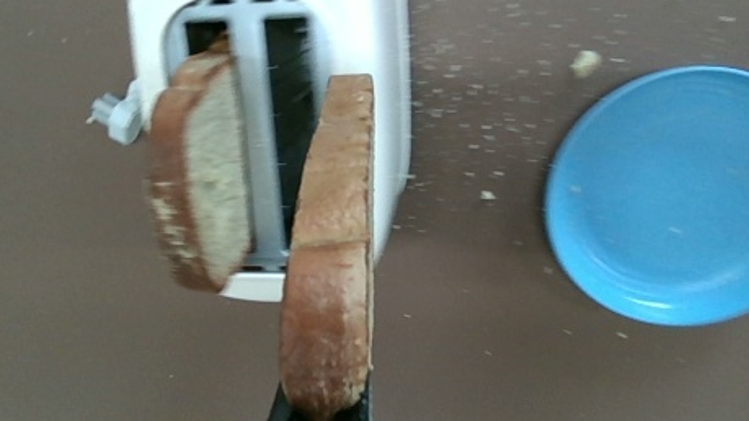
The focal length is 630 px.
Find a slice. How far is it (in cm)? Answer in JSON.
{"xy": [198, 177], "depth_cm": 27.8}
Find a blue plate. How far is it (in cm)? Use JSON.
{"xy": [694, 185], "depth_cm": 46.4}
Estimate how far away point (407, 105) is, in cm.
45.3
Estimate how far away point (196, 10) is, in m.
0.317
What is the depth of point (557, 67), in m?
0.457
